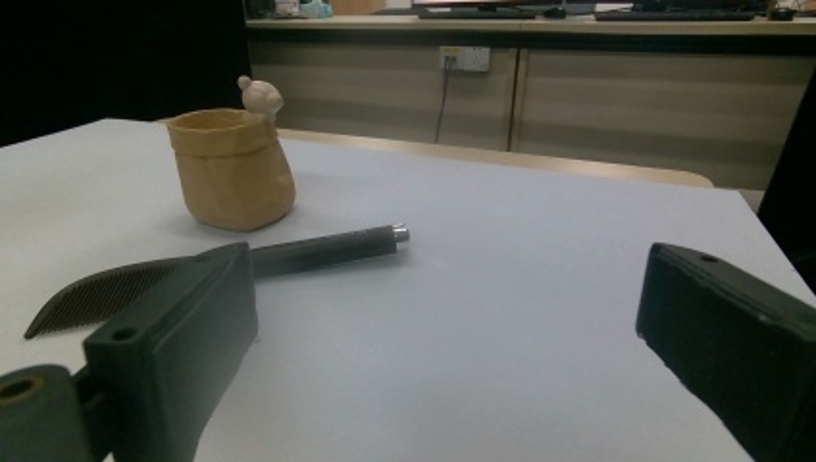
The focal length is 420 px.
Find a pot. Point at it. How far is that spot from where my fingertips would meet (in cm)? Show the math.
Where the fingertips would meet: at (440, 254), depth ≈ 11.2 cm
Pot: at (231, 168), depth ≈ 29.1 cm
Forward = object depth - fingertip depth = 29.1 - 11.2 = 17.9 cm
Right of the fingertips ≈ -13.1 cm
Down from the fingertips ≈ -5.0 cm
Straight-line distance = sqrt(forward^2 + right^2 + down^2) = sqrt(17.9^2 + (-13.1)^2 + (-5.0)^2) = 22.7 cm
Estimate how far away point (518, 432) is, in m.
0.17
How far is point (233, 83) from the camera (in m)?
1.36
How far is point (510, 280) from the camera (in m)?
0.25
